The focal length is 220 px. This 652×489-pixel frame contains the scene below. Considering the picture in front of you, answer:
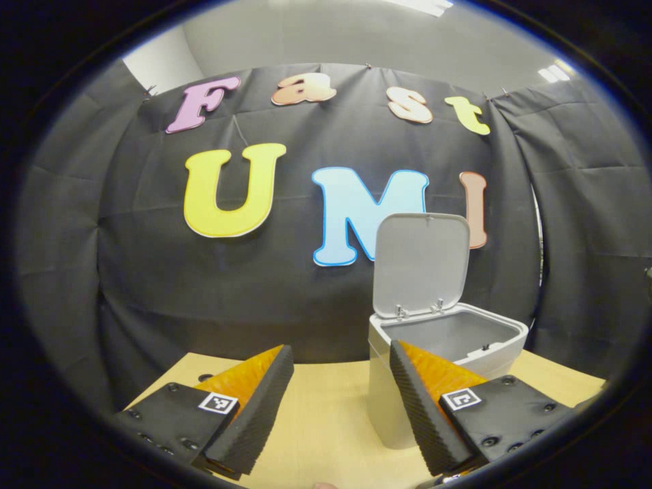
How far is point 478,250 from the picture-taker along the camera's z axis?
703 millimetres

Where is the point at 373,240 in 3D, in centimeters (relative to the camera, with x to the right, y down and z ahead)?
(14.6, -1.3, 65.1)

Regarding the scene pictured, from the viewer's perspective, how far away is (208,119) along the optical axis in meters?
0.62

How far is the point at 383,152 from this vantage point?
669 millimetres

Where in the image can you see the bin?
[447,339]

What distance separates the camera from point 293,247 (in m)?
0.65

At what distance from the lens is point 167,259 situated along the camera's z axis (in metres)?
0.61

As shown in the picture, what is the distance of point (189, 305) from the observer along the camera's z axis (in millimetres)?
619

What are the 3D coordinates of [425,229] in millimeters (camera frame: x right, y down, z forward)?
(184, -33, 372)

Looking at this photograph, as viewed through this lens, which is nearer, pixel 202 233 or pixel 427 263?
pixel 427 263

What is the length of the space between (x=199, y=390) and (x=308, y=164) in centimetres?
69.0

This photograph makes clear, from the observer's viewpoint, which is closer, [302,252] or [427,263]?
[427,263]

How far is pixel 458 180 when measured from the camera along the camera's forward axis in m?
0.69

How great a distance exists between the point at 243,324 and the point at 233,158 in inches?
24.58

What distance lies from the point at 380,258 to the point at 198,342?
729 millimetres

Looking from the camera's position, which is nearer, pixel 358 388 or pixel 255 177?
pixel 358 388

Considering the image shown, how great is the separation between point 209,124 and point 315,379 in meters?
1.07

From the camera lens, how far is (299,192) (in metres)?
0.65

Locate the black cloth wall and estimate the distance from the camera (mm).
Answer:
(174,285), 615 mm
